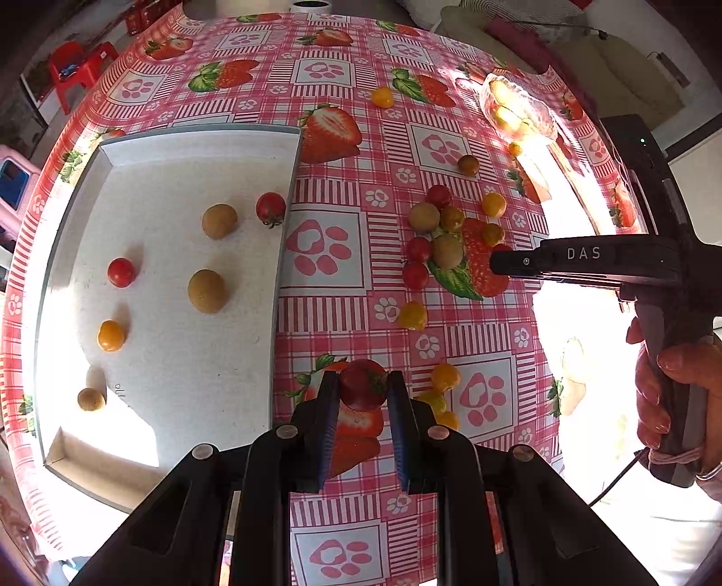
Which one is deeper in the image, the spot at column 213, row 348 or the red cherry tomato @ column 362, row 390?
the spot at column 213, row 348
Which one is deeper in the image, the white tray @ column 180, row 360 or the spot at column 171, row 122?
the spot at column 171, row 122
Which one is deeper in the image, the spot at column 593, row 361 or the spot at column 253, row 329?
the spot at column 593, row 361
how far away is the red cherry tomato @ column 362, row 390 from the white tray @ column 180, row 360
In inches, please.
5.1 inches
How much distance separates the camera from the spot at column 247, row 441 (inches)?
6.1 inches
